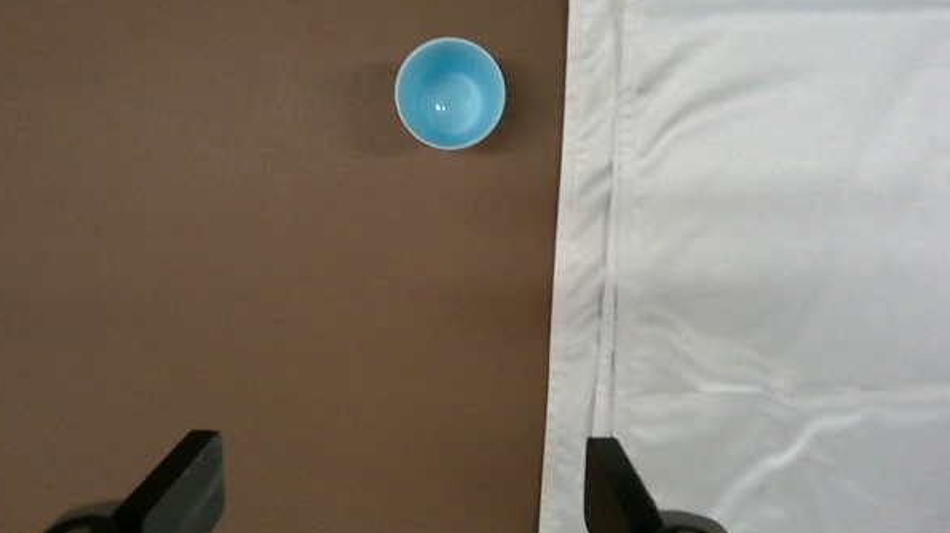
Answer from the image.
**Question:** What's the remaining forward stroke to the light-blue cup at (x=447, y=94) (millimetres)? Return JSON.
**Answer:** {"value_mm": 353}

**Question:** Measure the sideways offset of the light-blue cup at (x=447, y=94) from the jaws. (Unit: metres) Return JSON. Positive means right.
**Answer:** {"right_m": 0.013}

